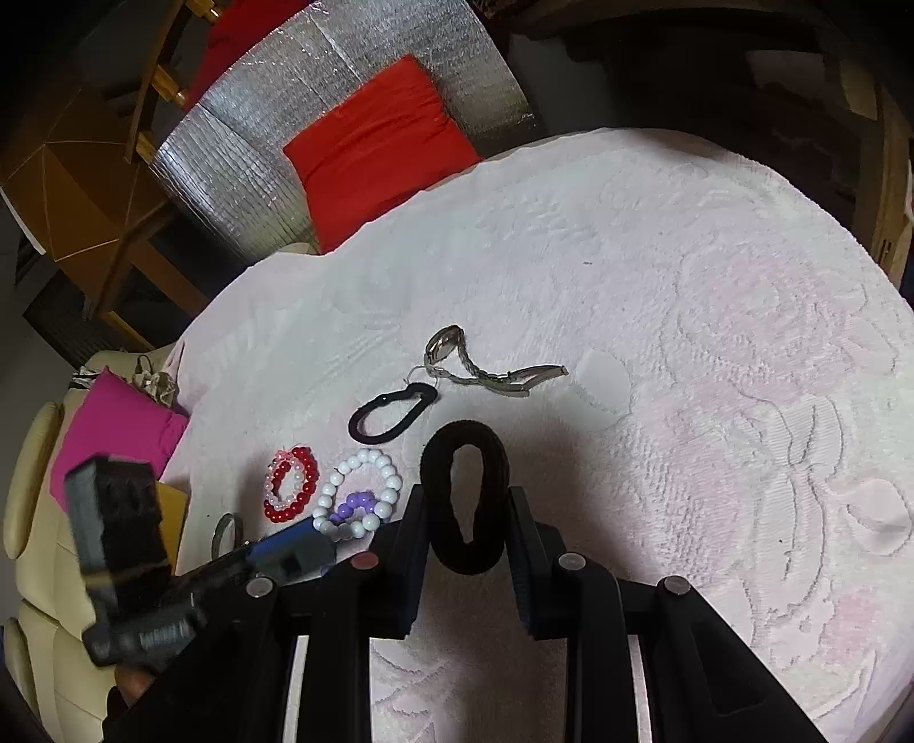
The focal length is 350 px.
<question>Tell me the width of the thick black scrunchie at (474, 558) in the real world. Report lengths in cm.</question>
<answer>2.6 cm</answer>
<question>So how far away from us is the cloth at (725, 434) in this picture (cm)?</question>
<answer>12.7 cm</answer>
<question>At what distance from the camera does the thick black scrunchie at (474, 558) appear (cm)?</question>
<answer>10.7 cm</answer>
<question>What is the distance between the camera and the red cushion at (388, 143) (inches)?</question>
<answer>22.8 in</answer>
